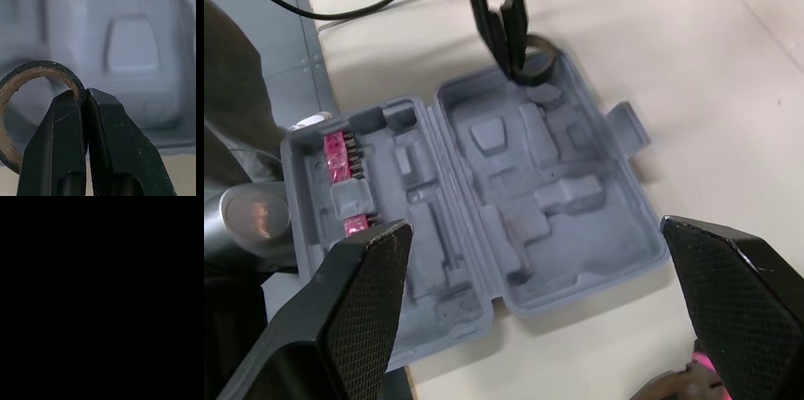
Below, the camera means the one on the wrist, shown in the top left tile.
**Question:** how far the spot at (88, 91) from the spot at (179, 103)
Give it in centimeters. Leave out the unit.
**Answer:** 6.0

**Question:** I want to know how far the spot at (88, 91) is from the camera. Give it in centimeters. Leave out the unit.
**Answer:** 9.3

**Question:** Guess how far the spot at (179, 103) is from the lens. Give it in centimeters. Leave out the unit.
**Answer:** 13.4

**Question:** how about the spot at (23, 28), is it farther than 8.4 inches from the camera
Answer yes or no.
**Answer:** no

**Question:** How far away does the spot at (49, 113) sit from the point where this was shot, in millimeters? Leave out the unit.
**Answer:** 76

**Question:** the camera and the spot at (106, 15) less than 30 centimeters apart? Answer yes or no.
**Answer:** yes

